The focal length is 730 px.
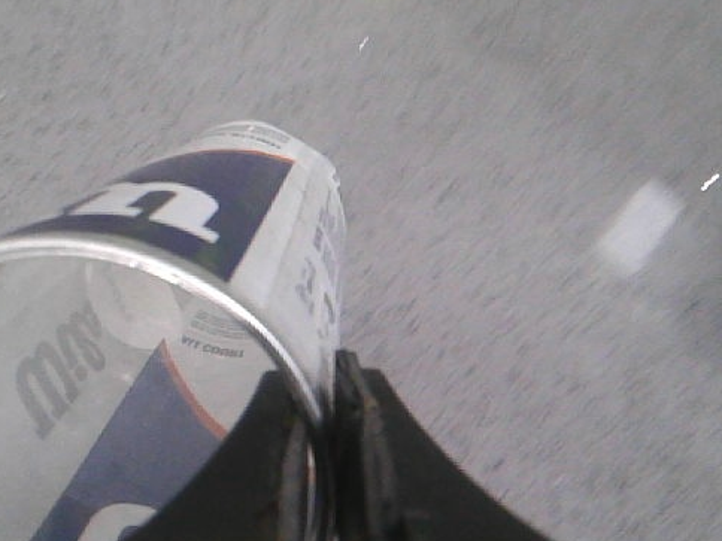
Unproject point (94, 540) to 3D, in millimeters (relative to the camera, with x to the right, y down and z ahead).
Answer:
(-53, 54, 145)

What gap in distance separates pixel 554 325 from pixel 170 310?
0.780ft

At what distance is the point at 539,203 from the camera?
1.321 feet

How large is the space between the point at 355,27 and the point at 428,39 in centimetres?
4.4

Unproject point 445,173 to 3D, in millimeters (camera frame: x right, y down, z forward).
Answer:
(45, -52, 394)

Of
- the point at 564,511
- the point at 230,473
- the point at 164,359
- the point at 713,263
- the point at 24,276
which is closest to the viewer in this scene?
the point at 230,473

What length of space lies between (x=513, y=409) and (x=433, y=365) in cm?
4.3

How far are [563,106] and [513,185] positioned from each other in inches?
2.75

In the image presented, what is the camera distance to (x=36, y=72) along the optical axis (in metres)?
0.354

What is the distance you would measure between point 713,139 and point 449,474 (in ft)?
1.427

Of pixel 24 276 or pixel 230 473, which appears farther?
pixel 24 276

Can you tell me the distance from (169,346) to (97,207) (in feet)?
0.229

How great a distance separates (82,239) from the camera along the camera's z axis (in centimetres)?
10.3

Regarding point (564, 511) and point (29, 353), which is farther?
point (564, 511)

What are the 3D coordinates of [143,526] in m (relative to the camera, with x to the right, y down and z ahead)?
(-0.022, 0.026, 0.074)

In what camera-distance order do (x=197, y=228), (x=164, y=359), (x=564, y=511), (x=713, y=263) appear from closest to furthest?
(x=197, y=228) → (x=164, y=359) → (x=564, y=511) → (x=713, y=263)

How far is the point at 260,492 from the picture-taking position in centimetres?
8.1

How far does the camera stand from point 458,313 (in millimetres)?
362

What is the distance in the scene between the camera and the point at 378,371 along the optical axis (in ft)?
0.397

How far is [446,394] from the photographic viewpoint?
1.127 ft

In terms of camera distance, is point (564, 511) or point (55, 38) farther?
point (55, 38)

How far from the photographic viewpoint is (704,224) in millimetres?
428

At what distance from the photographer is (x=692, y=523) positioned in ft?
1.149
